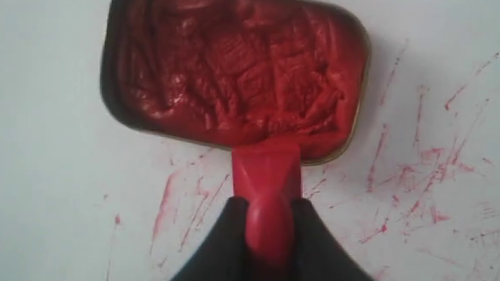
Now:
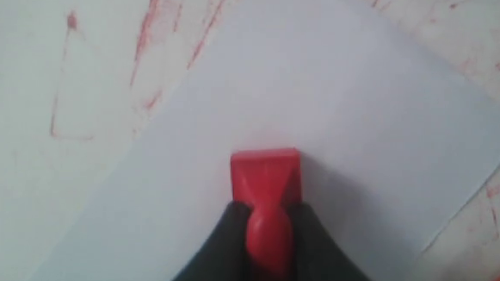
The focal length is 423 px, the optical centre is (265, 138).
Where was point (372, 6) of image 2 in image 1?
hidden
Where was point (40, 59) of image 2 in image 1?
[100, 240]
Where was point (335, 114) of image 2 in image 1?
hidden
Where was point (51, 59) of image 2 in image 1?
[106, 240]
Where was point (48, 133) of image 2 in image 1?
[104, 280]
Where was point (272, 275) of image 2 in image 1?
moved
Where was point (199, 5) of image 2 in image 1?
[187, 209]
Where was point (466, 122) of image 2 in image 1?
hidden
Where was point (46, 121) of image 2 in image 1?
[103, 274]
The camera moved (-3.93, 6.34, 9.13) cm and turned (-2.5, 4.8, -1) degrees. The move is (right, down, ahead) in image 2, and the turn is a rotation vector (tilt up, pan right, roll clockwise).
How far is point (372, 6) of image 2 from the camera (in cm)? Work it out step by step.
Same point in image 1: hidden, so can't triangulate
Estimated depth ≈ 12.2 cm
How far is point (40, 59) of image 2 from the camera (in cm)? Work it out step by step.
Same point in image 1: (100, 240)
Lens distortion: small
Without the rotation = (100, 240) rotated by (2.5, -4.8, 1) degrees = (58, 221)
Shift in y = 221 - 59 = 162 px
Pixels from centre = 221 - 138 = 83 px
Depth = (focal length * move down - pixels from centre * move ahead) / shift = (423 * 6.34 - 83 * 9.13) / 162 = (2681.82 - 757.79) / 162 = 1924.03 / 162 = 11.9 cm
